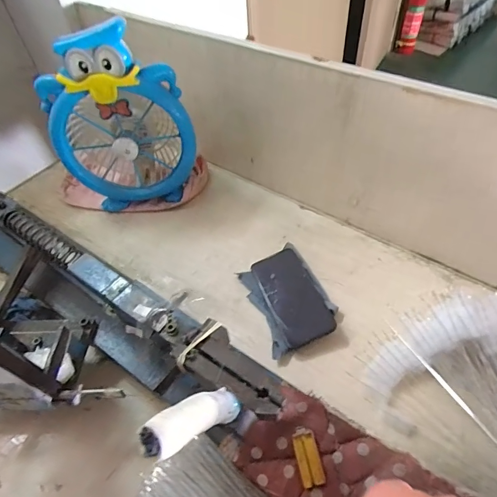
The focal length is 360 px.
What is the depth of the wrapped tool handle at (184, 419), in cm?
26.4
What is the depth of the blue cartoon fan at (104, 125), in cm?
64.2
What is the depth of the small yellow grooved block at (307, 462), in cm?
38.2
